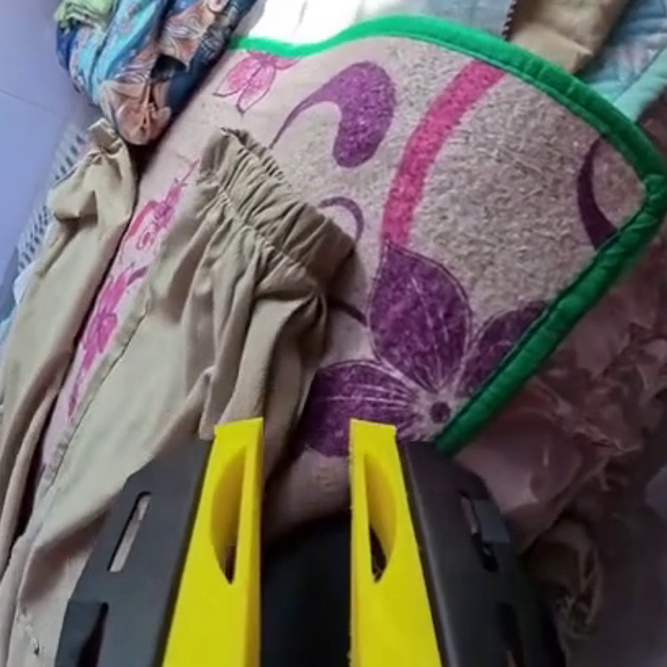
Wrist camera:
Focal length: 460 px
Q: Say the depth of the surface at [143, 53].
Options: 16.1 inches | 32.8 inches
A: 16.1 inches
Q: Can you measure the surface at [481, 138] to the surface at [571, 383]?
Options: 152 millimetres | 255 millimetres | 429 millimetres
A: 152 millimetres
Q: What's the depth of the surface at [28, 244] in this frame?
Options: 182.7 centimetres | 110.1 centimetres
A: 110.1 centimetres
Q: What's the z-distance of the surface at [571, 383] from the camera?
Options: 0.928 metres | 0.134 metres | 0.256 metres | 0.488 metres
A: 0.256 metres
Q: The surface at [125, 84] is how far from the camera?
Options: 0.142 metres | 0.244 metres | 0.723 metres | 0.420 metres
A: 0.420 metres
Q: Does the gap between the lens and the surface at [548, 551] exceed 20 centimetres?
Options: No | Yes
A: Yes
